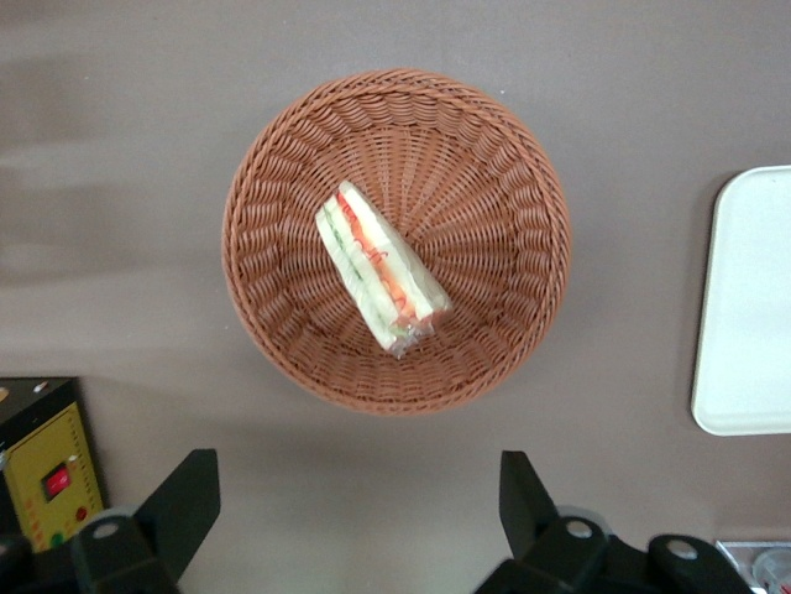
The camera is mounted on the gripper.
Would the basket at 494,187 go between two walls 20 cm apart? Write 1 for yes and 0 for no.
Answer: 0
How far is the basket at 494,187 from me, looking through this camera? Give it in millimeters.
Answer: 422 mm
